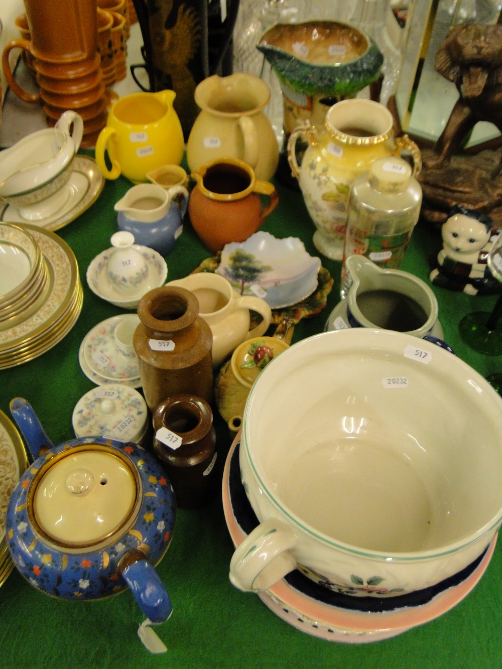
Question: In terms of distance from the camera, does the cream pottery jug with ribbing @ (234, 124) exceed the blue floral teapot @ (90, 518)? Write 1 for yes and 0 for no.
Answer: 1

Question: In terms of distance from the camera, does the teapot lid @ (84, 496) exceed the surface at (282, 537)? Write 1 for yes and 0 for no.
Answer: 1

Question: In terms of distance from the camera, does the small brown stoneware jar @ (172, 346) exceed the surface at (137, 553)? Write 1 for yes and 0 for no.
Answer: 1

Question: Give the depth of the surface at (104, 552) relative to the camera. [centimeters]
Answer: 59.6 centimeters.

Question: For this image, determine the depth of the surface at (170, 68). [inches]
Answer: 43.2 inches.

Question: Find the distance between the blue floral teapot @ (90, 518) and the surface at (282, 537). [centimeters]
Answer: 18.1 centimeters.

